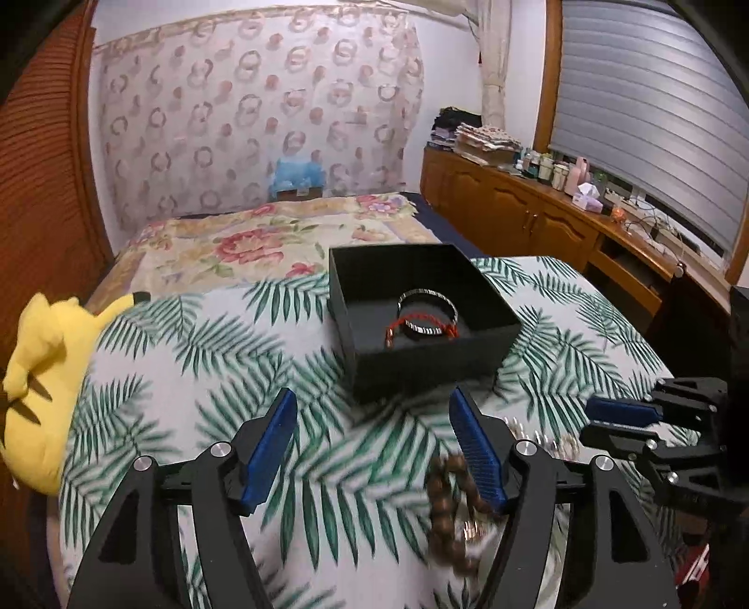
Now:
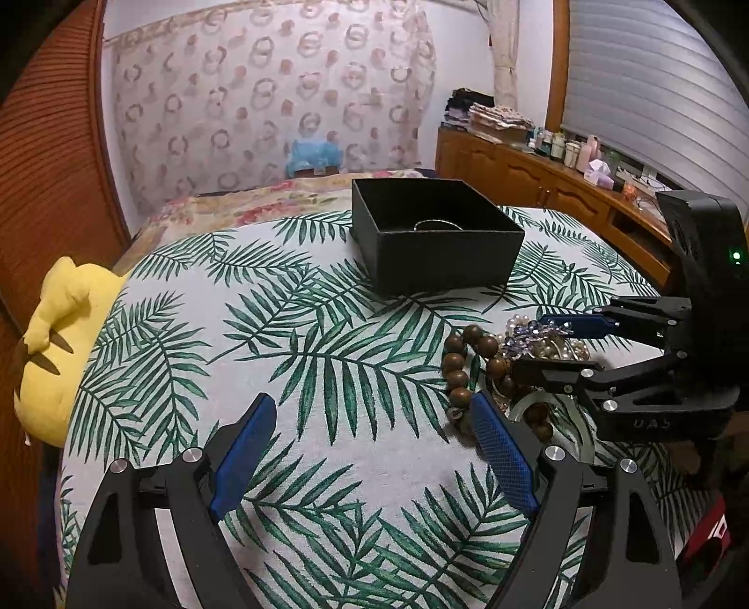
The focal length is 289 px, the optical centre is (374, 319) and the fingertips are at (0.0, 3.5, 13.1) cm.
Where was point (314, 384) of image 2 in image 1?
[294, 512]
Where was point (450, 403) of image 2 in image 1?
[431, 529]
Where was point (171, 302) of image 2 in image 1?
[140, 391]
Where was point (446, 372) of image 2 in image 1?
[430, 497]
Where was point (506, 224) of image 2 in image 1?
[500, 310]
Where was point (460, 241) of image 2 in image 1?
[447, 348]
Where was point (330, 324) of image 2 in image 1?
[306, 438]
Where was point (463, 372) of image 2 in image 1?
[447, 500]
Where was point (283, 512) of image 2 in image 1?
out of view
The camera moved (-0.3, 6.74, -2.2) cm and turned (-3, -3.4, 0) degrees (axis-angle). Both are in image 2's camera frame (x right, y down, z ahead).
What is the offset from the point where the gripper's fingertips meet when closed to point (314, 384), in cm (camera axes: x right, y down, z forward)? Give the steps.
In image 1: (294, 512)
Lens distortion: too large to triangulate
Depth by eye ≈ 17.0 cm
Right of the camera ≈ -3.6 cm
Down from the camera ≈ 4.0 cm
From the fingertips = (right, down, depth) - fingertips = (-3.6, 4.0, 17.0) - (0.0, 3.5, 13.1) = (-3.6, 0.5, 3.9) cm
Would the fingertips close on that exact spot? no
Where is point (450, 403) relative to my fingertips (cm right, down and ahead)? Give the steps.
In image 1: (431, 529)
Lens distortion: too large to triangulate
Depth by eye ≈ 15.6 cm
Right of the camera ≈ 4.3 cm
Down from the camera ≈ 4.8 cm
From the fingertips = (right, down, depth) - fingertips = (4.3, 4.8, 15.6) - (0.0, 3.5, 13.1) = (4.3, 1.3, 2.5) cm
Would the fingertips close on that exact spot? no
